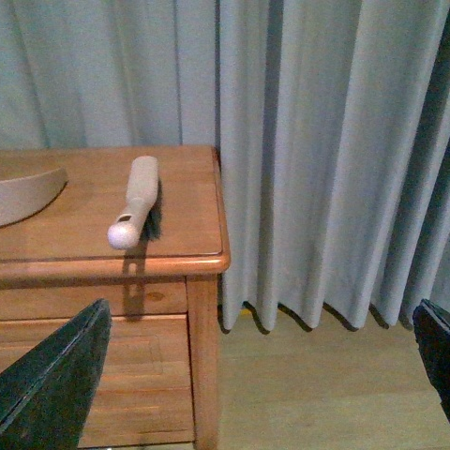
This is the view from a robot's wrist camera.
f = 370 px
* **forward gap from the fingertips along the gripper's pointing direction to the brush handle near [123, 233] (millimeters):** 205
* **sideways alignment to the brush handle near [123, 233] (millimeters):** 101 to the left
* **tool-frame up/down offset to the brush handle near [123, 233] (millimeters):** 97 down
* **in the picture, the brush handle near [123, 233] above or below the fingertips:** above
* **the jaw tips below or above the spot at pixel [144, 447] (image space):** above
